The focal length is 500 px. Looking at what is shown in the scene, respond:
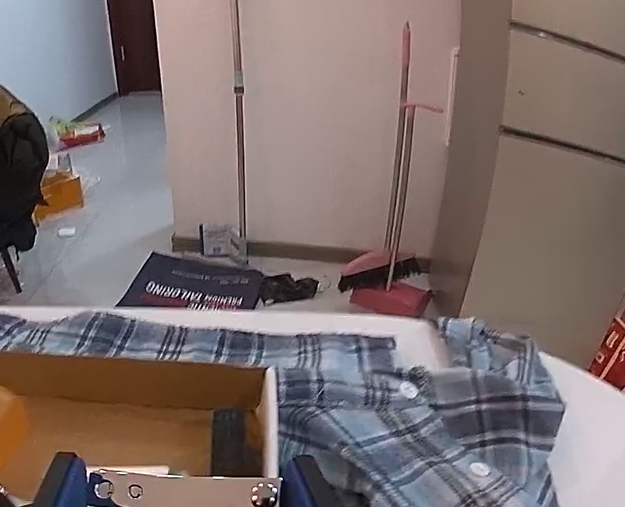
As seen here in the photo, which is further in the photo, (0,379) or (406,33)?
(406,33)

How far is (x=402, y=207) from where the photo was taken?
1464mm

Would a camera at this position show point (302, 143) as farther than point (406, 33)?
Yes

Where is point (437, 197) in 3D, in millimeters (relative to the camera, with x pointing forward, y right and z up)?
(1669, 436, 199)

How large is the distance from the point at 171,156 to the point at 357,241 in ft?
2.348

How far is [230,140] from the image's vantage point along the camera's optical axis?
5.308ft

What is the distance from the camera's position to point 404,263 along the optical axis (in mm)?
1675

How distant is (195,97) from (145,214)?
30.28 inches

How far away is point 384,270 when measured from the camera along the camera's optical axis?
5.249 feet

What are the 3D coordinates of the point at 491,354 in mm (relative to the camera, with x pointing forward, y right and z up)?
(339, 133, -67)

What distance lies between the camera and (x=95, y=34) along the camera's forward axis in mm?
3569

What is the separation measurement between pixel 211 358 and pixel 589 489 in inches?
11.17

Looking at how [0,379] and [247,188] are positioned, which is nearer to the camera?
[0,379]

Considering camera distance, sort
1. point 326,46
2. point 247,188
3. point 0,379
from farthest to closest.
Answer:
point 247,188 → point 326,46 → point 0,379

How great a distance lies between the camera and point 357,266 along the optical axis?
1.578m

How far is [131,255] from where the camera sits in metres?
1.829

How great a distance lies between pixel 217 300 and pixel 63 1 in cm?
286.0

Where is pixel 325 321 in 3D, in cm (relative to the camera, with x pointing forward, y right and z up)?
(38.9, 1.1, -5.3)

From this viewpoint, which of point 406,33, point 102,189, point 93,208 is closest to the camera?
point 406,33

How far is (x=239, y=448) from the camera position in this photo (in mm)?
229

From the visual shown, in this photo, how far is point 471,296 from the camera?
131.9cm

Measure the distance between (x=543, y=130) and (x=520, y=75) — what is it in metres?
0.140

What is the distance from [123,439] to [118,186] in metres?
2.343
